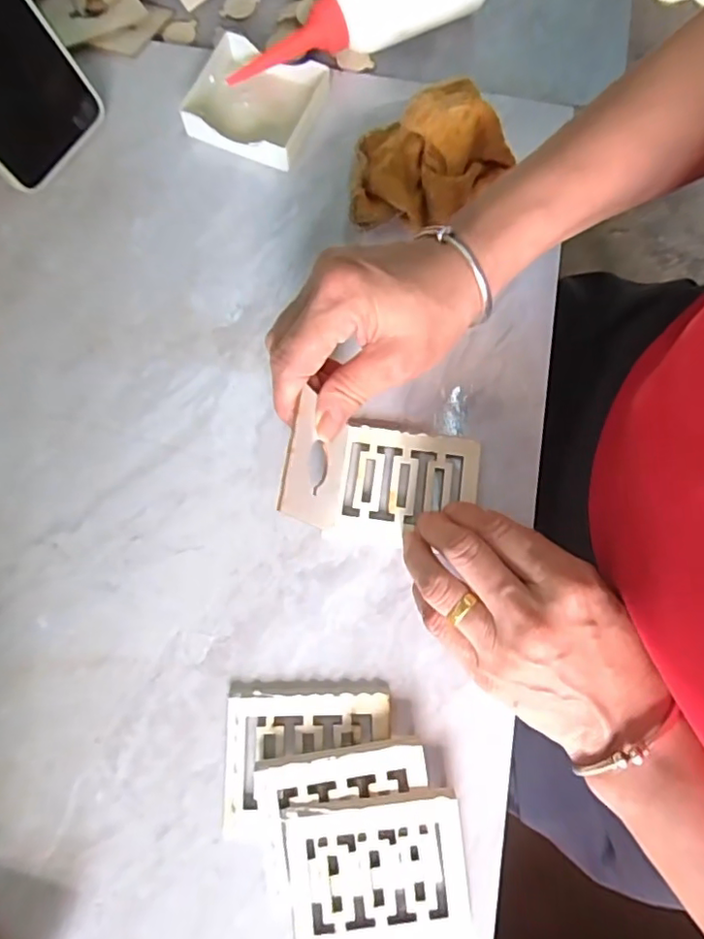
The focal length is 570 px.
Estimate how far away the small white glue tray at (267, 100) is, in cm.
37.0
